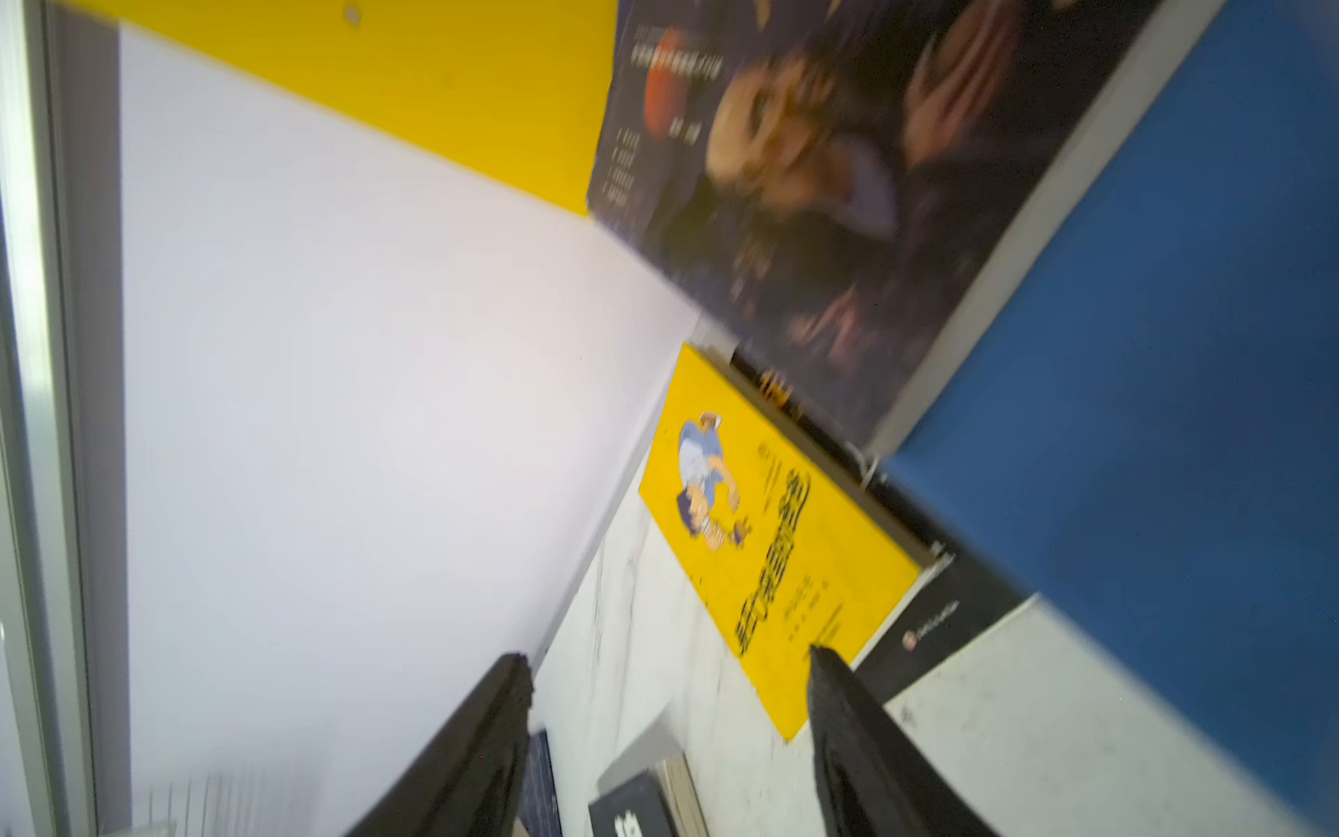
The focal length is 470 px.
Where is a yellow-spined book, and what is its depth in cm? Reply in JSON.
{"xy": [802, 573], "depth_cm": 27.0}
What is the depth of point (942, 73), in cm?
11.2
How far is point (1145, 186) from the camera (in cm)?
9.2
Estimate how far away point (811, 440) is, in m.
0.29
